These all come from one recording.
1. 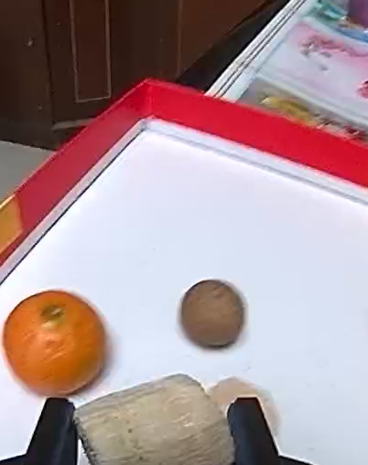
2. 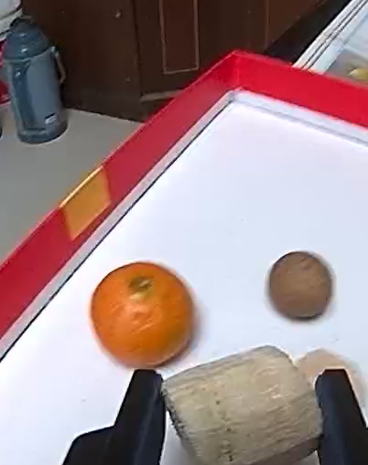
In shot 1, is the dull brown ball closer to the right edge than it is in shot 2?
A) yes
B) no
B)
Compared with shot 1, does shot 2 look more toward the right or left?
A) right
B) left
B)
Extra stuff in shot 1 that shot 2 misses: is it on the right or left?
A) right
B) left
A)
